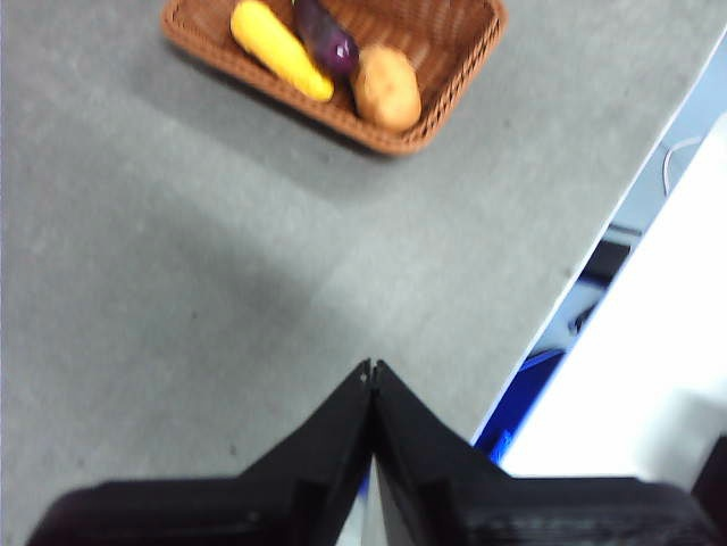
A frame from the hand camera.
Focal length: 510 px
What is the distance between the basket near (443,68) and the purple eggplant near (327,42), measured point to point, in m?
0.131 metres.
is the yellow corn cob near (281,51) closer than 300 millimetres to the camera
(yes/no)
No.
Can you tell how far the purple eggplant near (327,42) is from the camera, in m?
0.466 metres.
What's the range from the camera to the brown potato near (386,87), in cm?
45.9 centimetres.
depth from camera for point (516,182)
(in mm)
487 millimetres.
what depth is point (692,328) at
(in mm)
433 millimetres.
